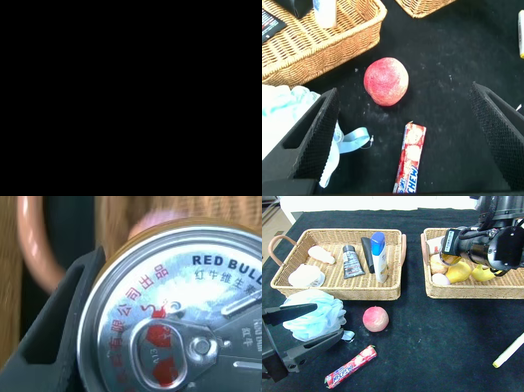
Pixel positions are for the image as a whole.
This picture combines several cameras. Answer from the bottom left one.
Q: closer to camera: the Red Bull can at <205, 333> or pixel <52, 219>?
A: the Red Bull can at <205, 333>
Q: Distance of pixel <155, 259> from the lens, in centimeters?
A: 8.5cm
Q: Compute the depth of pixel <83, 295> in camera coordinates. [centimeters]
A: 10.7cm
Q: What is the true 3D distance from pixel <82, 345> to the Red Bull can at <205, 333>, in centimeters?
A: 3.3cm
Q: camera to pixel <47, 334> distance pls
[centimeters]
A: 9.7cm
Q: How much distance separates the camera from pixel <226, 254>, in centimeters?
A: 8.2cm
